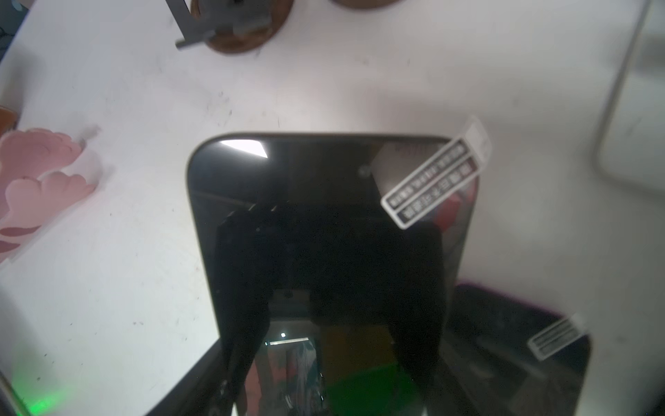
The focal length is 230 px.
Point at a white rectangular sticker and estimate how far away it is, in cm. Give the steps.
Pixel: (564, 331)
Opposite edges: (532, 351), (581, 321)
Span in pixels = √((581 − 532)² + (351 − 321)²) = 57 px
Physical span ≈ 3.0 cm
Distance = focal length × physical span / span in pixels = 230 × 3.0 / 57 = 12.1 cm
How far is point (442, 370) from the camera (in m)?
0.07
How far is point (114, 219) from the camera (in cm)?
20.1
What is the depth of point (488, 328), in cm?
13.0
